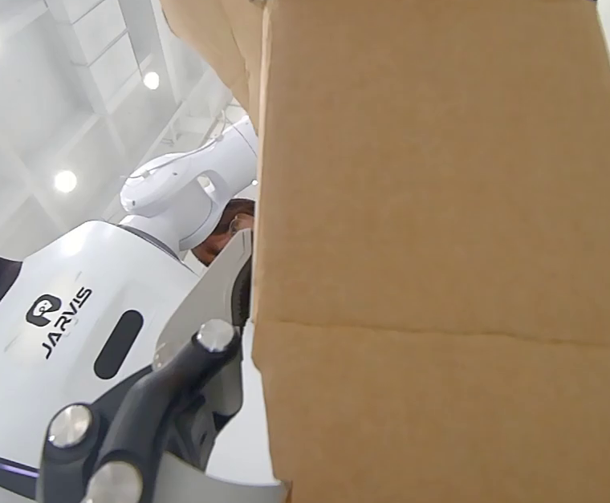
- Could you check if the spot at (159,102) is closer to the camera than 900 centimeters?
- Yes.
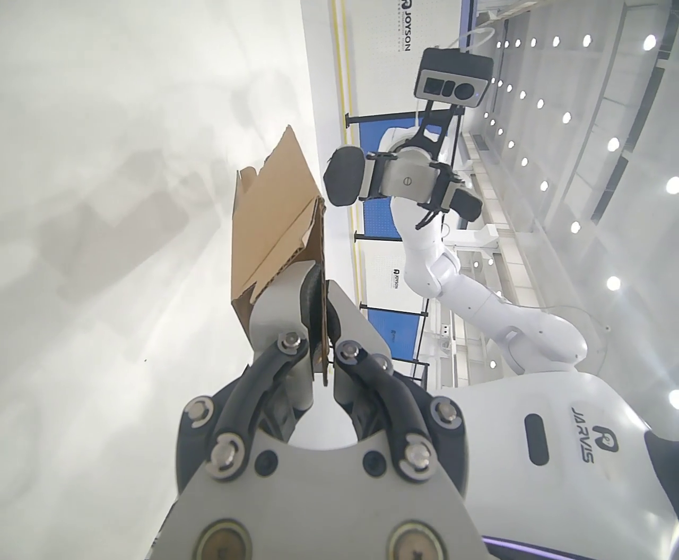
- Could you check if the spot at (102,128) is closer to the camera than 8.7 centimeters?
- No.
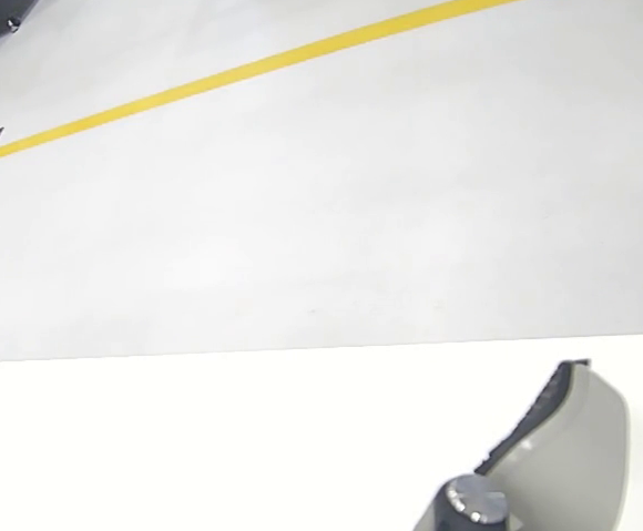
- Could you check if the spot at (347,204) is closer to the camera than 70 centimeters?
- No.
